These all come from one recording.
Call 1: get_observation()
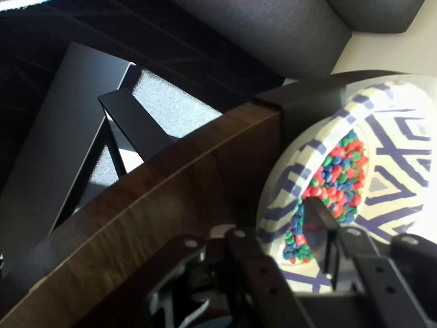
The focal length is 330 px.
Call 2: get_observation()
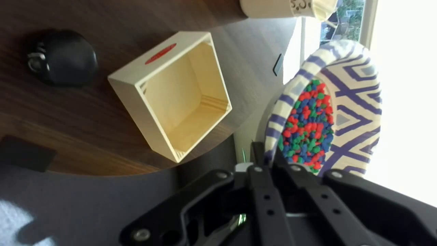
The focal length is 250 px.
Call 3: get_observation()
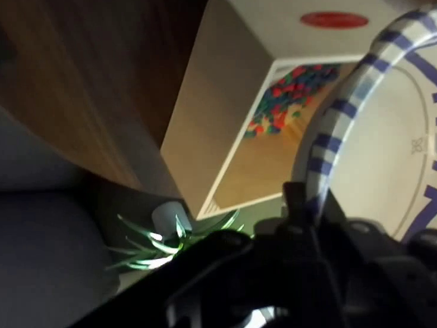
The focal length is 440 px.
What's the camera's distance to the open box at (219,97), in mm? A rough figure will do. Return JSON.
{"answer_mm": 236}
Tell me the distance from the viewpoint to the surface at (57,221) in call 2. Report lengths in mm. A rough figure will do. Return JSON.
{"answer_mm": 856}
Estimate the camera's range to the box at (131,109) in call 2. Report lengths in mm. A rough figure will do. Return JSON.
{"answer_mm": 324}
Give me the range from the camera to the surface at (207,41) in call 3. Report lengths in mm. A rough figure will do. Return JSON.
{"answer_mm": 238}
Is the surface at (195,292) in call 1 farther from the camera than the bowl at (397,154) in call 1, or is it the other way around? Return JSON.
{"answer": "bowl at (397,154) in call 1"}
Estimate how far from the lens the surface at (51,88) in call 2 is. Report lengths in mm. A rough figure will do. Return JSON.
{"answer_mm": 267}
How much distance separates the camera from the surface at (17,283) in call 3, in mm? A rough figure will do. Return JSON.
{"answer_mm": 954}
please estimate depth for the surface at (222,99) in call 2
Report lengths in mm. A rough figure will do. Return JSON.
{"answer_mm": 396}
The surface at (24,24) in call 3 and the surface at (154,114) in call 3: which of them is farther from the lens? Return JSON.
{"answer": "surface at (154,114) in call 3"}
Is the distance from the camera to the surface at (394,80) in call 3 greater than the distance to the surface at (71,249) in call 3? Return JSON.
{"answer": false}
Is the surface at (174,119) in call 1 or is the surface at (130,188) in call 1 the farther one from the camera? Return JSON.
{"answer": "surface at (174,119) in call 1"}
